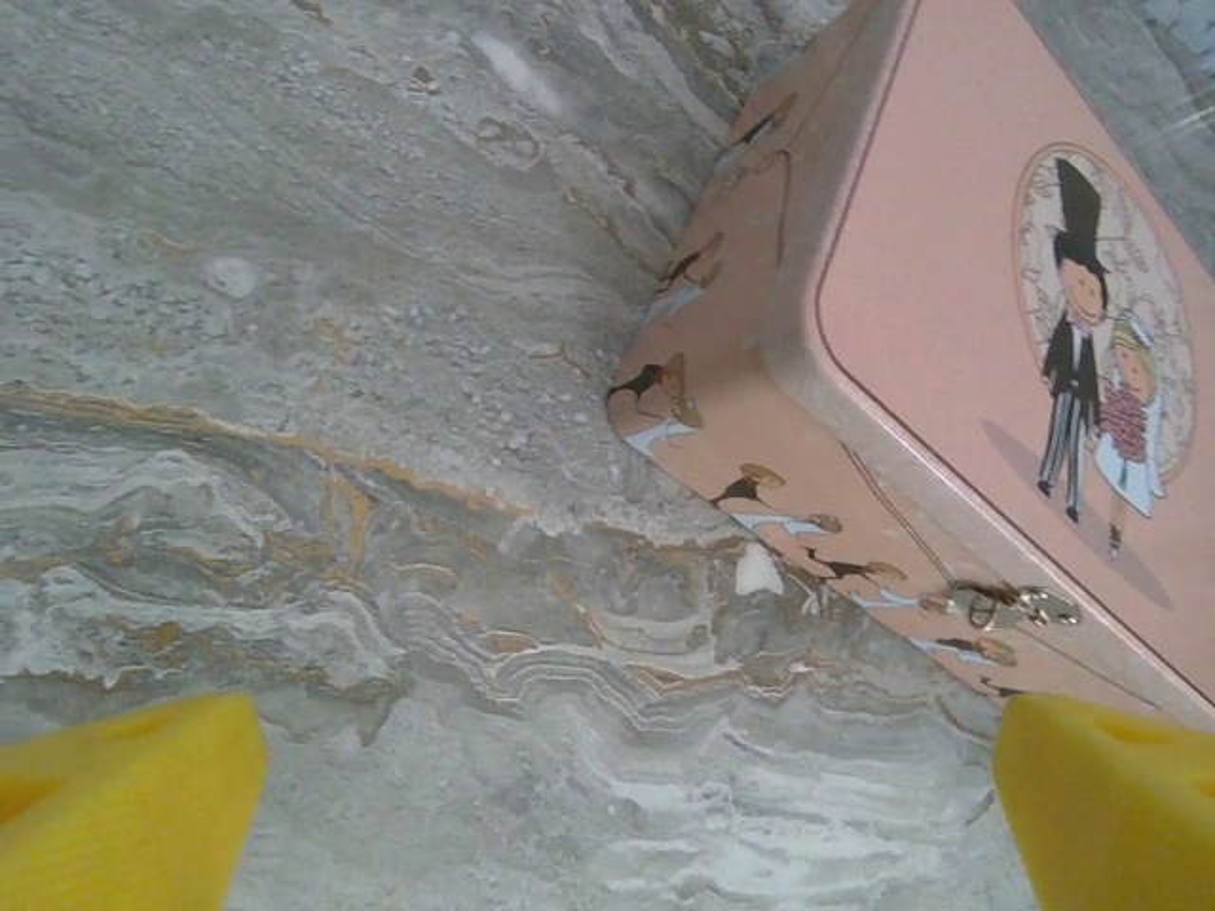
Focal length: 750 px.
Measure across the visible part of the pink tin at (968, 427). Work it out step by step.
True span ~ 18.8 cm
Opposite edges: (853, 596), (1139, 178)
Apparent span = sqrt((1139 - 853)**2 + (596 - 178)**2) = 506 px
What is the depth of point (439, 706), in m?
0.19
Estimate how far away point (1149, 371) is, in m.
0.25
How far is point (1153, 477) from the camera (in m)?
0.24
